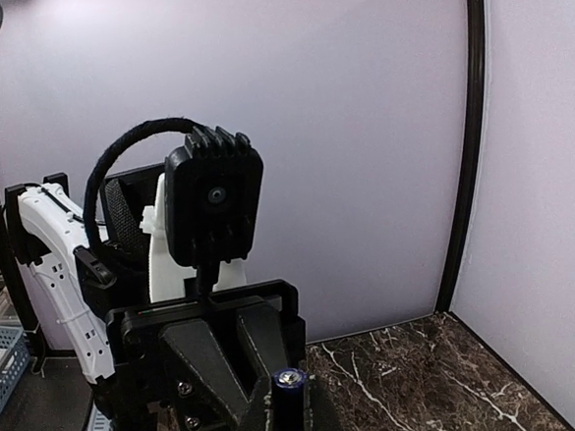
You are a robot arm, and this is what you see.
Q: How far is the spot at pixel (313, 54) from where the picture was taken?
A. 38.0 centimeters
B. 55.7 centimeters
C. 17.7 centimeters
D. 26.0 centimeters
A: B. 55.7 centimeters
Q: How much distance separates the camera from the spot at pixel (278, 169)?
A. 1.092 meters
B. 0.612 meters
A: B. 0.612 meters
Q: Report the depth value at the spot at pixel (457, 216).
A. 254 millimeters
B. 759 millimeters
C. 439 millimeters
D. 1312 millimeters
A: B. 759 millimeters
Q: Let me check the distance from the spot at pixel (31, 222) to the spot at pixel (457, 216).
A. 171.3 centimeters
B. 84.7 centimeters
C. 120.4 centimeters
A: B. 84.7 centimeters
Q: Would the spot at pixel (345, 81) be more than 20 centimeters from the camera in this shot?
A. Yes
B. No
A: A. Yes
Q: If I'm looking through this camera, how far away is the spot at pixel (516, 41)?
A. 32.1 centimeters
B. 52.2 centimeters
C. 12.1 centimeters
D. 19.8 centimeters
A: B. 52.2 centimeters
